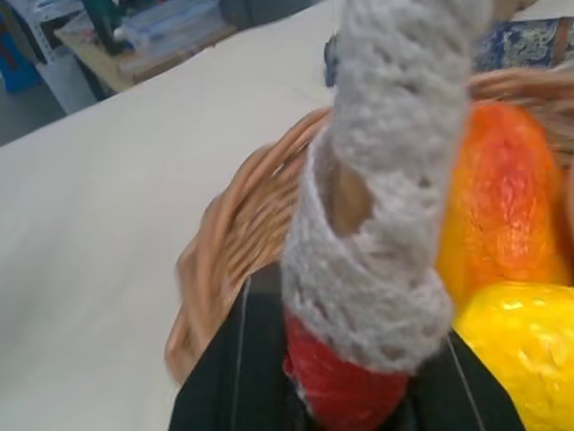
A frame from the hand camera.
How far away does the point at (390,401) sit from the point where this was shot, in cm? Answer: The z-distance from the camera to the point at (390,401) is 6.0 centimeters.
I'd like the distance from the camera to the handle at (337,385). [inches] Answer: The handle at (337,385) sits 2.3 inches from the camera.
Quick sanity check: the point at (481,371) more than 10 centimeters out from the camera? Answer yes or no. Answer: No.
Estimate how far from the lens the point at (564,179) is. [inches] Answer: From where the picture was taken, the point at (564,179) is about 7.5 inches away.
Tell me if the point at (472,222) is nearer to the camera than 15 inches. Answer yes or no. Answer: Yes.
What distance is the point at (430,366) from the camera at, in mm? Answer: The camera is separated from the point at (430,366) by 65 millimeters.
